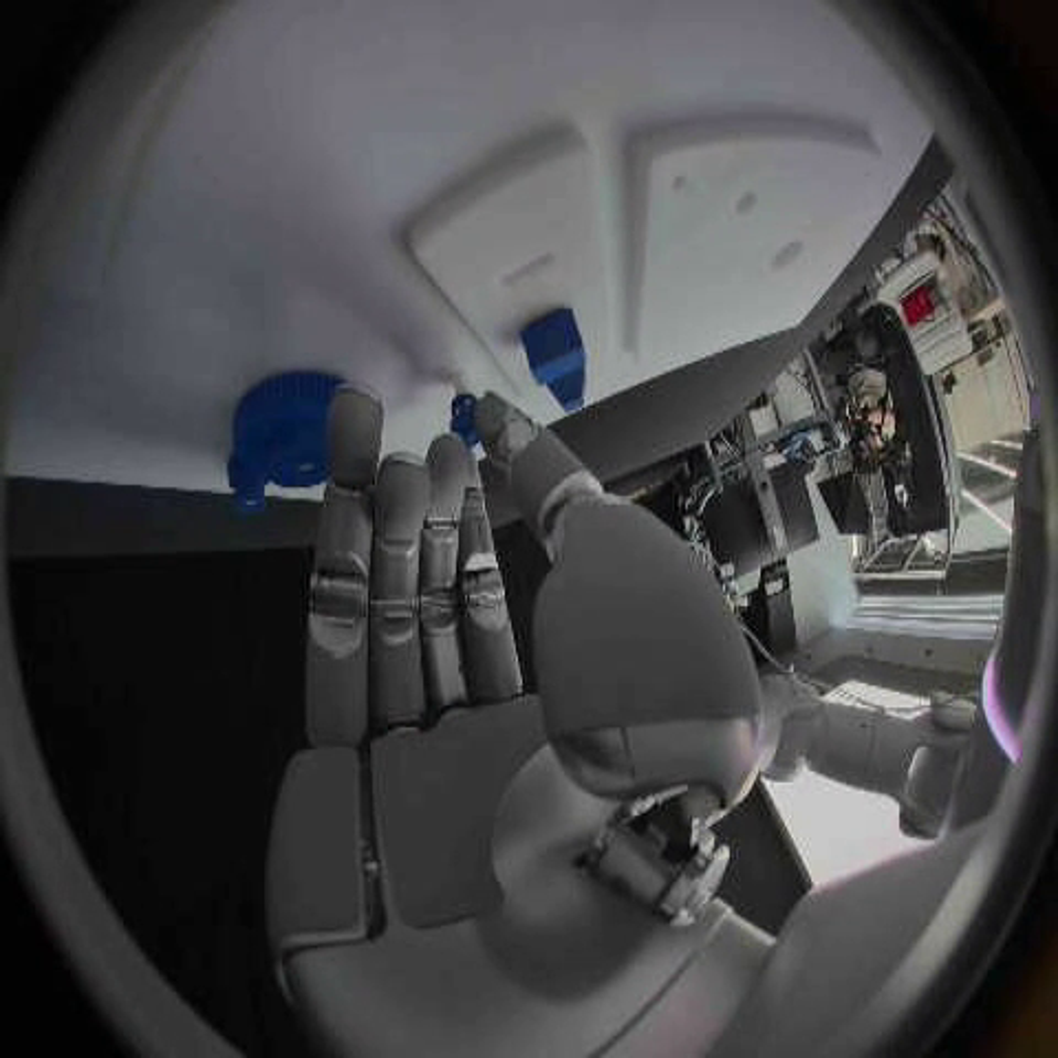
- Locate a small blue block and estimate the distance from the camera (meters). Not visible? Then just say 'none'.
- (556, 347), 0.100 m
